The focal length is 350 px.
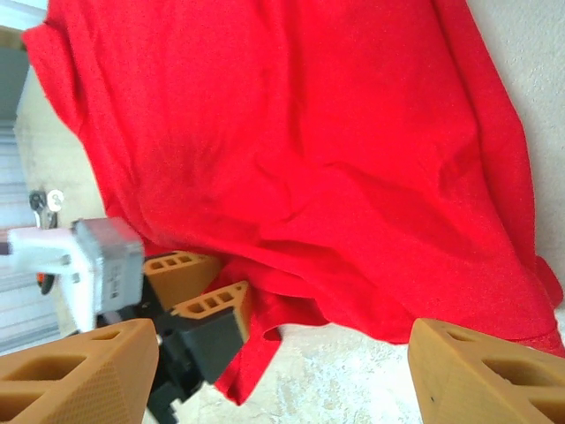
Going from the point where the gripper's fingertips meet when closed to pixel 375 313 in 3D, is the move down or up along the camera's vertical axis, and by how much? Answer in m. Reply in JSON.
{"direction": "down", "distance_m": 0.025}

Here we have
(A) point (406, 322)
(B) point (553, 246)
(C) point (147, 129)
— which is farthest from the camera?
(C) point (147, 129)

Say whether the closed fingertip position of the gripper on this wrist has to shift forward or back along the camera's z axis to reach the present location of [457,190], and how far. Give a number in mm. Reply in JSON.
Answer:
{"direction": "forward", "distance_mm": 64}

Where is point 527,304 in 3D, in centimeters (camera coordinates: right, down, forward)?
(9.7, 3.7, 13.5)

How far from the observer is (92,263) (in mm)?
180

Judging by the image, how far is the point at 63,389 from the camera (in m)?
0.060

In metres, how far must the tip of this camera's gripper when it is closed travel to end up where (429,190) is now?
0.111

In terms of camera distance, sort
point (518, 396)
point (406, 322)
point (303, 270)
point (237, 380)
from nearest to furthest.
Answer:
point (518, 396) → point (406, 322) → point (303, 270) → point (237, 380)

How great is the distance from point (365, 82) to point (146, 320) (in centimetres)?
16.9

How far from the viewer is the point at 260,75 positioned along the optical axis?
25.3cm

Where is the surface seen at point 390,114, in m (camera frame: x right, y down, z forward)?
(0.060, -0.052, 0.189)

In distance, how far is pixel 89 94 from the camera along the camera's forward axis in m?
0.440

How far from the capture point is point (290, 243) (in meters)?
0.226

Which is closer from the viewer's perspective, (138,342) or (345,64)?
(138,342)

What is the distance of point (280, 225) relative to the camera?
0.229m

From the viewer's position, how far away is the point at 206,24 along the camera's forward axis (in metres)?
0.291

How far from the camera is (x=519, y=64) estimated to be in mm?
154

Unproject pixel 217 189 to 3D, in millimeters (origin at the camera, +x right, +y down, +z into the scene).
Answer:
(-52, -17, 290)

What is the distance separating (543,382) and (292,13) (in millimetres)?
230

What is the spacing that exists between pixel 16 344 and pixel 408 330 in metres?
0.814

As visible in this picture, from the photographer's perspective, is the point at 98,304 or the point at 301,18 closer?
the point at 98,304

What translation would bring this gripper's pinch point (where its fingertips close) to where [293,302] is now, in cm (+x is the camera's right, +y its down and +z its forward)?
(0.9, 3.1, 15.1)

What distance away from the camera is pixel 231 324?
22.7 centimetres

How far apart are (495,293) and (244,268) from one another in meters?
0.166

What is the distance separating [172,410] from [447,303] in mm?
172

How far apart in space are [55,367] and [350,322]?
0.166 metres

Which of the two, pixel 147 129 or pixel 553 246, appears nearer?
pixel 553 246
